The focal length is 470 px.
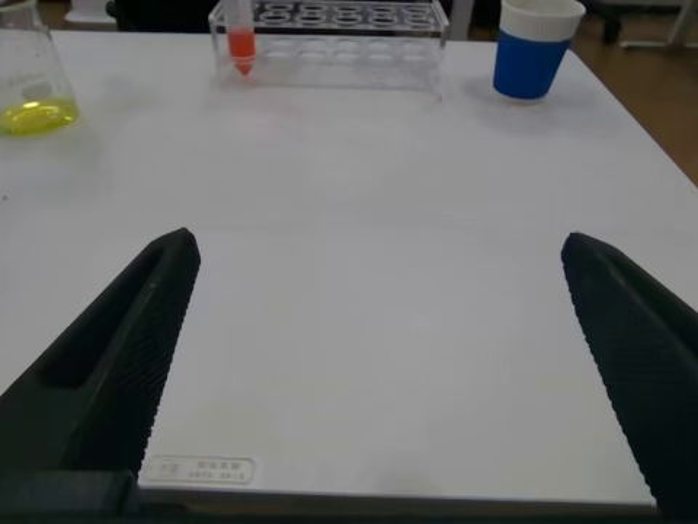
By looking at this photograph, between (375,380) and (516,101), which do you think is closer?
(375,380)

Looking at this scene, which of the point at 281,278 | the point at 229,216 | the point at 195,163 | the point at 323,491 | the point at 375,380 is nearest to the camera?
the point at 323,491

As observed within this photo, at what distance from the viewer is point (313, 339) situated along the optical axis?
0.27 meters

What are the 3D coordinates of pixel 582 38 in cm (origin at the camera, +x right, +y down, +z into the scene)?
(136.1, -130.0, 275.4)

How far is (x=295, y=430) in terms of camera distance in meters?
0.23

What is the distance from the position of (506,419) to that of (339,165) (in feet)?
0.82

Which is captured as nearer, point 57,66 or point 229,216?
point 229,216

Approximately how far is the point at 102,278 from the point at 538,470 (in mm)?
278

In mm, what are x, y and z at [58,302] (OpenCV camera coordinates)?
(-179, 25, 289)

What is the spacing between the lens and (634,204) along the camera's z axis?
37.7 cm

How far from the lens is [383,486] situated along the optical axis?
21.4 cm

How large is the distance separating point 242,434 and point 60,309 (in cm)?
14.6

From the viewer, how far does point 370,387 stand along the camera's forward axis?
25.1 centimetres

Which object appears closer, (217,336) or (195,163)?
(217,336)

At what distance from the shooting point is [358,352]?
0.27 m

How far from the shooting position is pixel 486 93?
51.9 centimetres

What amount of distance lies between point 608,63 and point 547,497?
2.85 metres

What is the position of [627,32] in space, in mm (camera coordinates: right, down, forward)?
(1688, -1387, 2861)

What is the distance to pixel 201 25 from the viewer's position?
105.5cm

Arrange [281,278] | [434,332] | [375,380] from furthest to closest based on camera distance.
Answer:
[281,278], [434,332], [375,380]

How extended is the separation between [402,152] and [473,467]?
0.932ft

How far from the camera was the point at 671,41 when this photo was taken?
2.61m

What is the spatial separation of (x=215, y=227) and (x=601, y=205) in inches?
11.79
